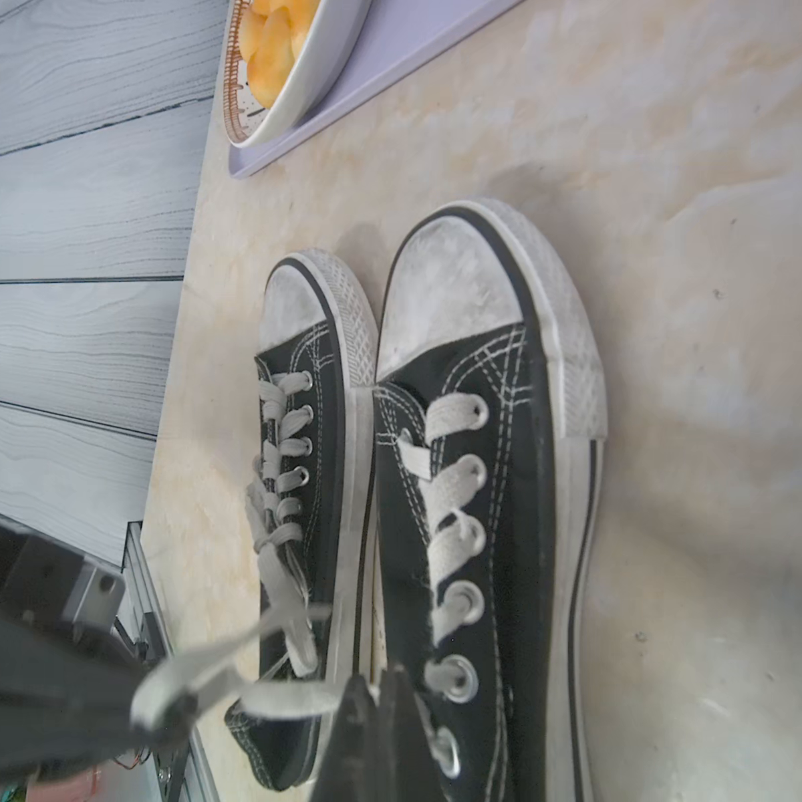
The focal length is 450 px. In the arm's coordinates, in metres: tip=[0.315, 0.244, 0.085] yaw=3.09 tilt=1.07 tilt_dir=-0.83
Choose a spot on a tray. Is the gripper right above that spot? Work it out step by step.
Tray: at (410, 31)
Going straight down, the gripper lands at: (465, 654)
Error right in the image ~ -0.055 m
Error up in the image ~ 0.250 m
Image right, in the arm's axes = (cos(yaw), sin(yaw)) = (cos(3.09), sin(3.09)) = (-0.999, 0.052)
Image up, in the arm's axes = (-sin(yaw), cos(yaw)) = (-0.052, -0.999)
Move = error right * image right + error up * image up = -0.055 * (-0.999, 0.052) + 0.250 * (-0.052, -0.999) = (0.042, -0.253) m
Target = tip + move = (0.315, 0.244) + (0.042, -0.253) = (0.357, -0.009) m
Length of the move = sqrt(0.042**2 + (-0.253)**2) = 0.256 m
Lined up (within 0.02 m)? 0.256 >= 0.02, so no
